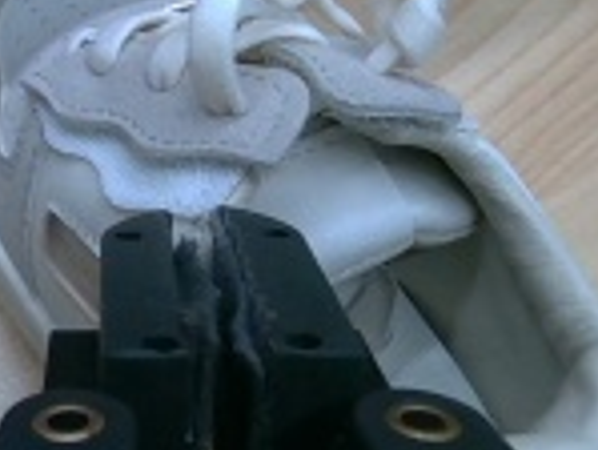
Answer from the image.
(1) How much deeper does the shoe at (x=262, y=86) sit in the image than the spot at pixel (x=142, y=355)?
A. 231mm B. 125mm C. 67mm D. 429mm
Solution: C
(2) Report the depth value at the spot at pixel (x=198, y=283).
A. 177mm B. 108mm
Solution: B
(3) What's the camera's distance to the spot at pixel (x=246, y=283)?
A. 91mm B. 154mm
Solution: A
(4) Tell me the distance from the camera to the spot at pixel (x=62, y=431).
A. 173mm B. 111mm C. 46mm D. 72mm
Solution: D
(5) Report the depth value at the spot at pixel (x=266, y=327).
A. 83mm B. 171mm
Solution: A
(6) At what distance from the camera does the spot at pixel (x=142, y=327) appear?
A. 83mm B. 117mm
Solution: A
